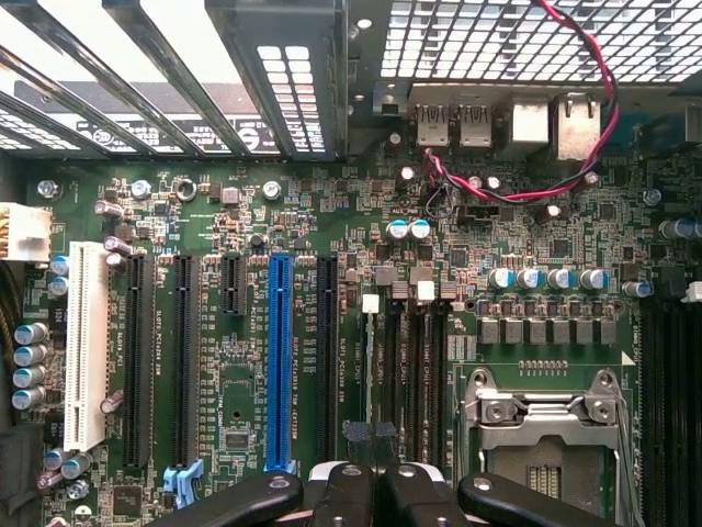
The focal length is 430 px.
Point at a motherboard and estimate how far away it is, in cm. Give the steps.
Position in the image: (249, 318)
Edges: (26, 338), (640, 335)
Size in pixels = sqrt((640 - 26)^2 + (338 - 335)^2) = 614 px
Real size ≈ 26.8 cm
Distance from the camera = focal length * real size / size in pixels = 430 * 26.8 / 614 = 18.8 cm
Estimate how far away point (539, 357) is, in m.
0.191
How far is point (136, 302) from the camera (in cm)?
18.3
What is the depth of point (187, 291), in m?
0.182
